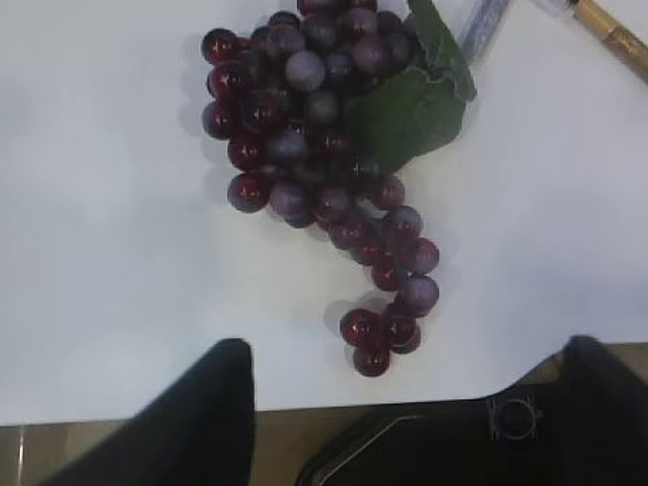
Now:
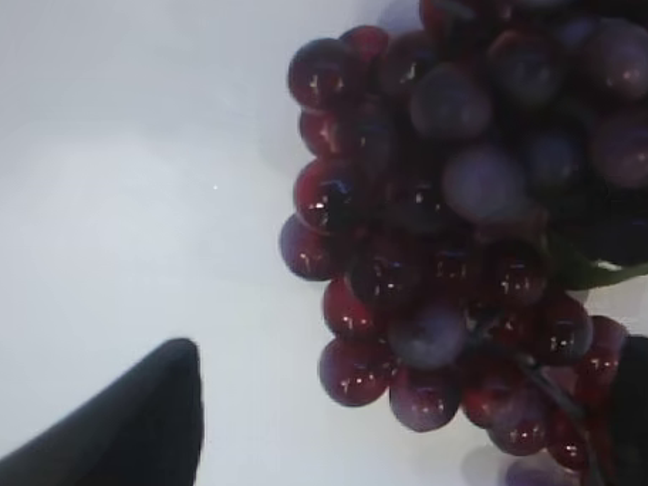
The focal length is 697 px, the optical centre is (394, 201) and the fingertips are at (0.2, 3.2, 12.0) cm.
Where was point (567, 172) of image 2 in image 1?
[346, 71]
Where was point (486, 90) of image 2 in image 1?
[303, 35]
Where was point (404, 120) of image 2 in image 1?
[264, 54]
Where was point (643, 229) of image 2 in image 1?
[386, 91]
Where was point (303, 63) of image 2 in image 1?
[211, 36]
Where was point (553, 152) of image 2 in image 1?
[338, 63]
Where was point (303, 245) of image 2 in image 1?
[217, 108]
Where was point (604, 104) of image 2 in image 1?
[356, 38]
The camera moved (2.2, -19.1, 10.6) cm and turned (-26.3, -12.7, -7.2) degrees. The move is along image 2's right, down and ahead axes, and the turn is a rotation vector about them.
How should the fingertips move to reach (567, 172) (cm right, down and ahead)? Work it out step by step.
Match in image 1: (346, 71)
Lens distortion: small
Corrected for the turn = (346, 71) rotated by (26.3, 12.7, 7.2) degrees = (556, -323)
Disparity in y = -323 − 172 = -495 px
Pixels from centre = -323 − 201 = -524 px
Depth = (focal length × move down − pixels from centre × move ahead) / disparity = (697 × (-19.1) − (-524) × 10.6) / (-495) = (-13312.7 − (-5554.4)) / (-495) = -7758.3 / (-495) = 15.7 cm
Right of the camera = (x − centre x) × depth / focal length = (567 − 394) × 15.7 / 697 = 3.9 cm
Down from the camera = (y − centre y) × depth / focal length = (172 − 201) × 15.7 / 697 = -0.7 cm
Offset = (right, down, depth) − fingertips = (3.9, -0.7, 15.7) − (0.2, 3.2, 12.0) = (3.7, -3.9, 3.7) cm
Between the fingers? no
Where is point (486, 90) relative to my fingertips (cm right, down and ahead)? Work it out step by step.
Match in image 1: (303, 35)
Lens distortion: small
Corrected for the turn = (303, 35) rotated by (26.3, 12.7, 7.2) degrees = (509, -381)
Disparity in y = -381 − 90 = -471 px
Pixels from centre = -381 − 201 = -582 px
Depth = (focal length × move down − pixels from centre × move ahead) / disparity = (697 × (-19.1) − (-582) × 10.6) / (-471) = (-13312.7 − (-6169.2)) / (-471) = -7143.5 / (-471) = 15.2 cm
Right of the camera = (x − centre x) × depth / focal length = (486 − 394) × 15.2 / 697 = 2.0 cm
Down from the camera = (y − centre y) × depth / focal length = (90 − 201) × 15.2 / 697 = -2.4 cm
Offset = (right, down, depth) − fingertips = (2.0, -2.4, 15.2) − (0.2, 3.2, 12.0) = (1.8, -5.6, 3.2) cm
Between the fingers? no
